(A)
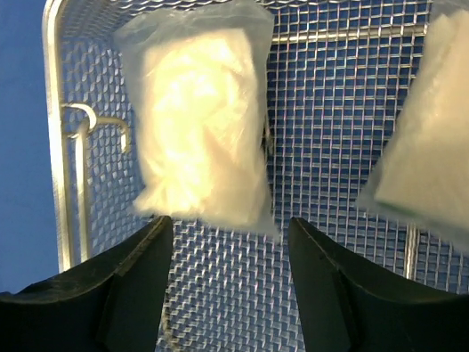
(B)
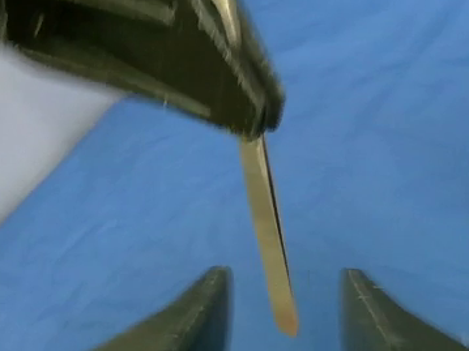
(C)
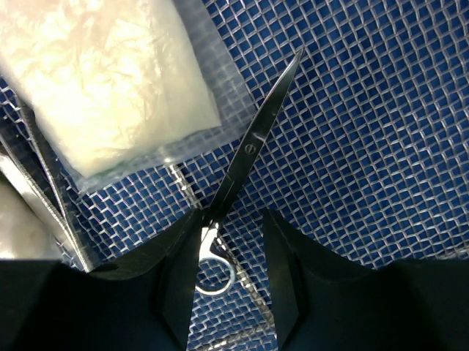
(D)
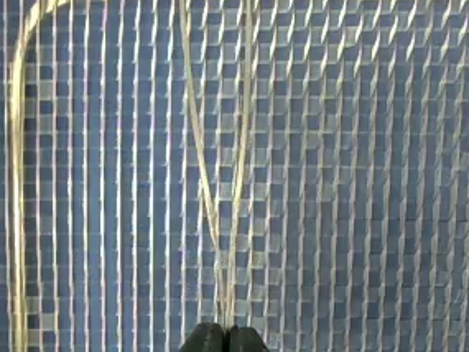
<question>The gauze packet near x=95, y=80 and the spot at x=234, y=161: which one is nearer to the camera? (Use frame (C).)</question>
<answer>the gauze packet near x=95, y=80</answer>
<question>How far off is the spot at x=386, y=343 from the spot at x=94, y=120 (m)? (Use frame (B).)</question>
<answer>I get 0.683 meters.</answer>
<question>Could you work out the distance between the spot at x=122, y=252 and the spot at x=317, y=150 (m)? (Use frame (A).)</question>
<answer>Around 0.121 meters, point to point.</answer>
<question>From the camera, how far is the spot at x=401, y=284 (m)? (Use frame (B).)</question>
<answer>Its depth is about 0.419 meters.</answer>
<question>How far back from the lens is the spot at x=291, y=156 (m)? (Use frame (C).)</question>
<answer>Close to 0.142 meters.</answer>
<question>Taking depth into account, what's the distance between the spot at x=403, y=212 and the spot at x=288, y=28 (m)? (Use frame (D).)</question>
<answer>That's roughly 0.063 meters.</answer>
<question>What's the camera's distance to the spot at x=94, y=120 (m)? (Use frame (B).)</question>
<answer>Around 0.723 meters.</answer>
